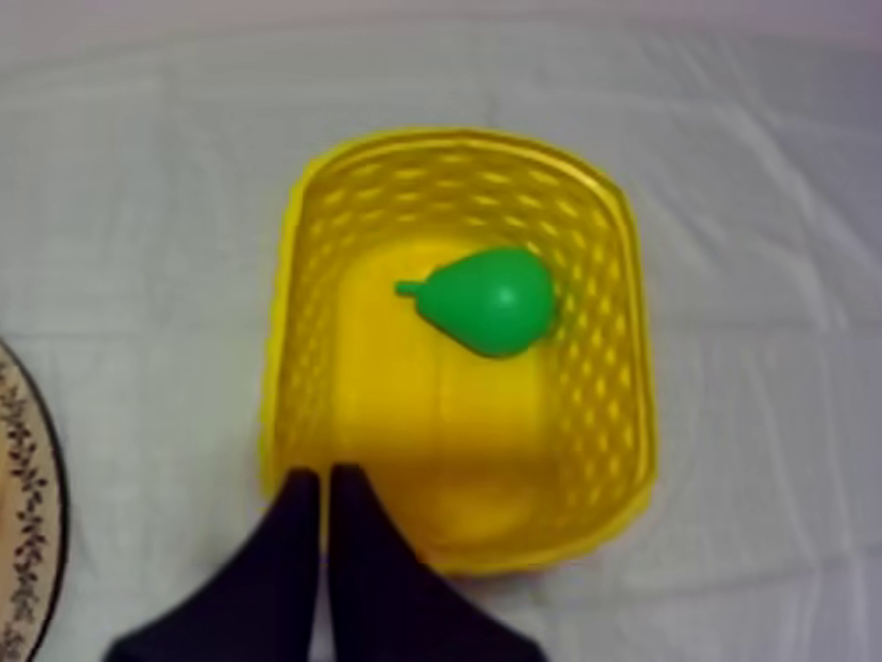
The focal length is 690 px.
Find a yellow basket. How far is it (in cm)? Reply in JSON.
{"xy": [500, 444], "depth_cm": 38.9}
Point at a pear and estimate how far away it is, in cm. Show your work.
Pixel: (485, 298)
Edges: (438, 325), (551, 282)
Apparent size = √((551 − 438)² + (325 − 282)²) = 121 px
True size ≈ 7.0 cm
Depth = focal length × true size ÷ apparent size = 690 × 7.0 ÷ 121 = 39.9 cm
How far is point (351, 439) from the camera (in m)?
0.390
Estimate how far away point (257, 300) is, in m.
0.419
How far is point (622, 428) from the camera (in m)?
0.314
